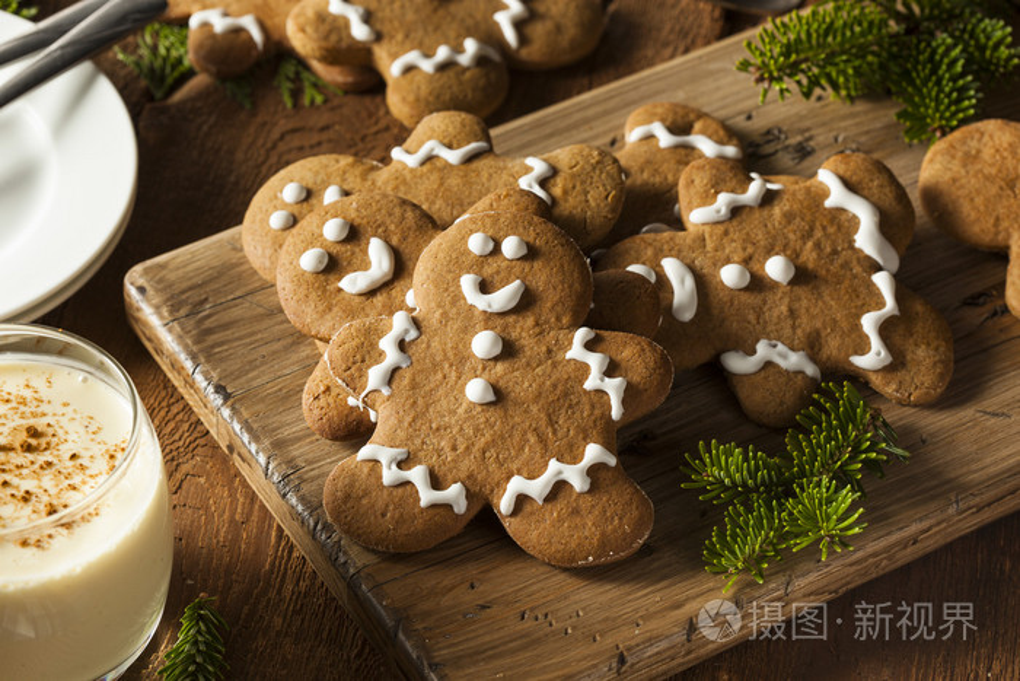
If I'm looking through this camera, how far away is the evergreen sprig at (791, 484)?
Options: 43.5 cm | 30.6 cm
43.5 cm
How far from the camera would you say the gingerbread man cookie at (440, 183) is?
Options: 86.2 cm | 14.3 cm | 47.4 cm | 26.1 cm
47.4 cm
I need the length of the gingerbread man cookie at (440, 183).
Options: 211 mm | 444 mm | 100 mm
100 mm
